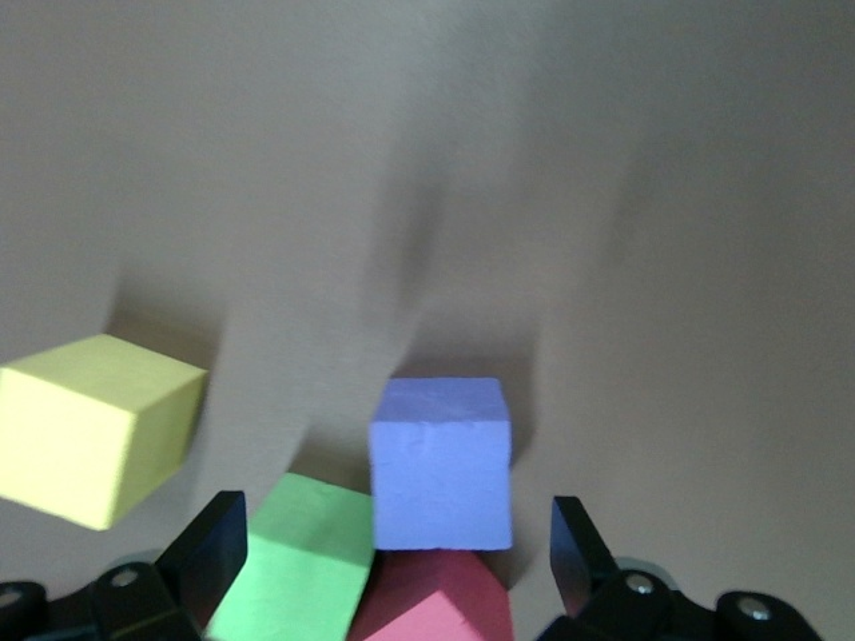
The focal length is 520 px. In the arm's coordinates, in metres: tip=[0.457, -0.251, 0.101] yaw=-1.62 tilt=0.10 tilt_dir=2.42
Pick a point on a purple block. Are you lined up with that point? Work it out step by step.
Purple block: at (441, 430)
Where the gripper would land: (415, 453)
Gap right in the image: about 0.012 m
Gap up in the image: about 0.010 m
Image right, in the arm's axes = (cos(yaw), sin(yaw)) = (cos(-1.62), sin(-1.62)) = (-0.049, -0.999)
Image up, in the arm's axes = (-sin(yaw), cos(yaw)) = (0.999, -0.049)
Move = gap right * image right + gap up * image up = 0.012 * (-0.049, -0.999) + 0.010 * (0.999, -0.049) = (0.009, -0.012) m
Goal = tip + move = (0.457, -0.251) + (0.009, -0.012) = (0.466, -0.263) m
Distance to move = sqrt(0.009^2 + (-0.012)^2) = 0.015 m
Lined up (within 0.02 m)? 0.015 < 0.02, so yes
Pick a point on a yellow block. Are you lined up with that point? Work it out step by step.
Yellow block: at (99, 407)
Where the gripper would land: (415, 453)
Gap right in the image: about -0.131 m
Gap up in the image: about 0.022 m
Image right, in the arm's axes = (cos(yaw), sin(yaw)) = (cos(-1.62), sin(-1.62)) = (-0.049, -0.999)
Image up, in the arm's axes = (-sin(yaw), cos(yaw)) = (0.999, -0.049)
Move = gap right * image right + gap up * image up = -0.131 * (-0.049, -0.999) + 0.022 * (0.999, -0.049) = (0.028, 0.130) m
Goal = tip + move = (0.457, -0.251) + (0.028, 0.130) = (0.485, -0.121) m
Distance to move = sqrt(0.028^2 + 0.130^2) = 0.133 m
Lined up (within 0.02 m)? 0.133 >= 0.02, so no
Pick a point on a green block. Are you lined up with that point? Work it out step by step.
Green block: at (298, 586)
Where the gripper would land: (415, 453)
Gap right in the image: about -0.054 m
Gap up in the image: about -0.064 m
Image right, in the arm's axes = (cos(yaw), sin(yaw)) = (cos(-1.62), sin(-1.62)) = (-0.049, -0.999)
Image up, in the arm's axes = (-sin(yaw), cos(yaw)) = (0.999, -0.049)
Move = gap right * image right + gap up * image up = -0.054 * (-0.049, -0.999) + (-0.064) * (0.999, -0.049) = (-0.061, 0.057) m
Goal = tip + move = (0.457, -0.251) + (-0.061, 0.057) = (0.396, -0.194) m
Distance to move = sqrt((-0.061)^2 + 0.057^2) = 0.083 m
Lined up (within 0.02 m)? 0.083 >= 0.02, so no
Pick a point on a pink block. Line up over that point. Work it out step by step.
Pink block: at (429, 594)
Where the gripper would land: (415, 453)
Gap right in the image: about 0.004 m
Gap up in the image: about -0.069 m
Image right, in the arm's axes = (cos(yaw), sin(yaw)) = (cos(-1.62), sin(-1.62)) = (-0.049, -0.999)
Image up, in the arm's axes = (-sin(yaw), cos(yaw)) = (0.999, -0.049)
Move = gap right * image right + gap up * image up = 0.004 * (-0.049, -0.999) + (-0.069) * (0.999, -0.049) = (-0.069, -0.001) m
Goal = tip + move = (0.457, -0.251) + (-0.069, -0.001) = (0.388, -0.252) m
Distance to move = sqrt((-0.069)^2 + (-0.001)^2) = 0.069 m
Lined up to begin with (within 0.02 m)? 0.069 >= 0.02, so no
